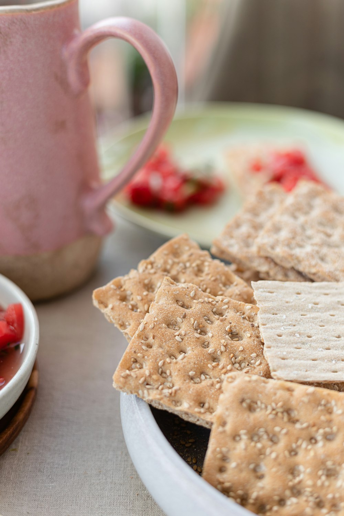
the mug handle - width ... 0.05 m.
the rectangular cracker at pixel <151, 275> depth from viewpoint ... 0.30 m.
the mug handle long side ... 0.09 m.
the mug handle range from camera ... 0.31 m.
